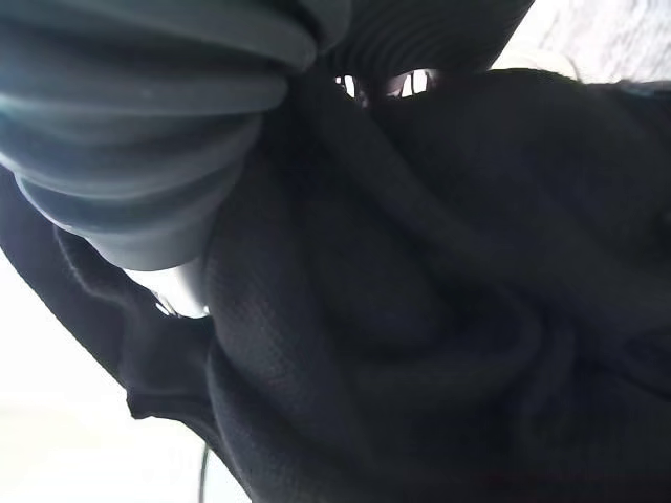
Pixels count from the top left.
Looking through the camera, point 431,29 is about 8 cm away.
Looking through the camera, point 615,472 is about 6 cm away.
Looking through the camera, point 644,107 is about 8 cm away.
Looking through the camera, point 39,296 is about 7 cm away.
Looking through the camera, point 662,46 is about 49 cm away.
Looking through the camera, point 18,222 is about 7 cm away.
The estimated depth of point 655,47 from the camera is 50 cm.
